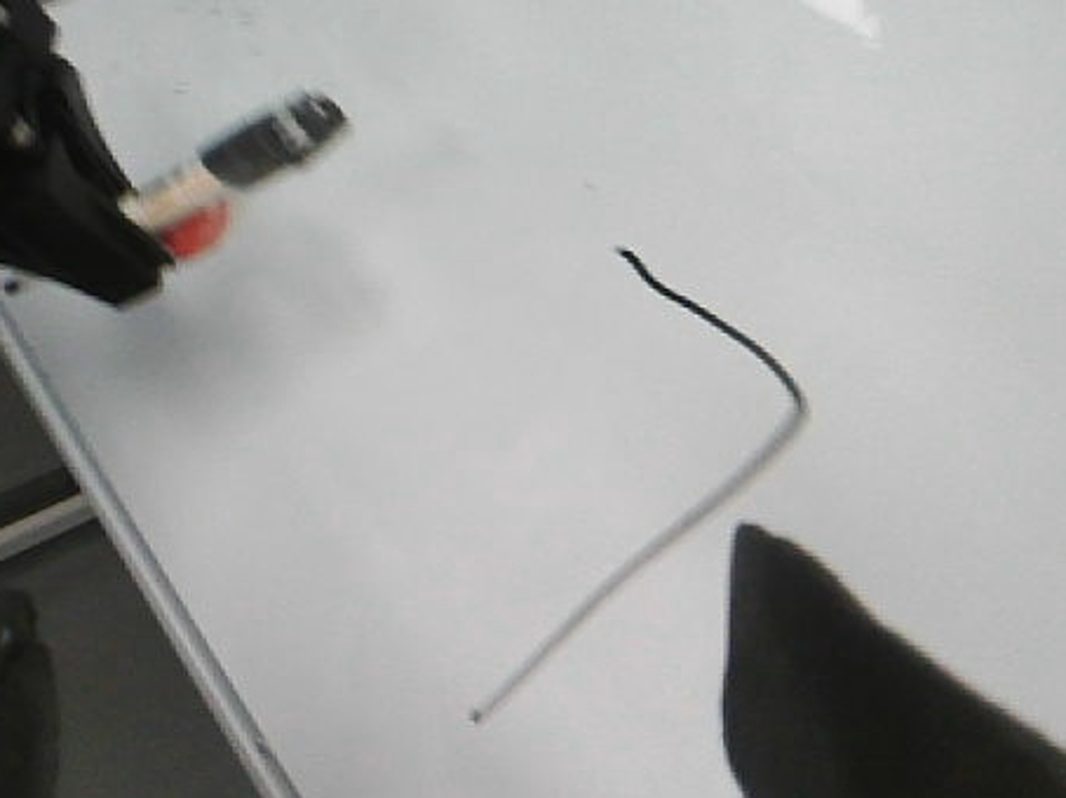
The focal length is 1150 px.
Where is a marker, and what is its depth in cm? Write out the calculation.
Position in the image: (184, 210)
Edges: (150, 231), (344, 116)
Span in the image = √((344 − 150)² + (231 − 116)²) = 226 px
Physical span ≈ 7.7 cm
Depth = focal length × physical span ÷ span in the image = 1150 × 7.7 ÷ 226 = 39.2 cm
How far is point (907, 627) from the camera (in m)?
0.32
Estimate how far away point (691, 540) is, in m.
0.36
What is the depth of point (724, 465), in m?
0.36
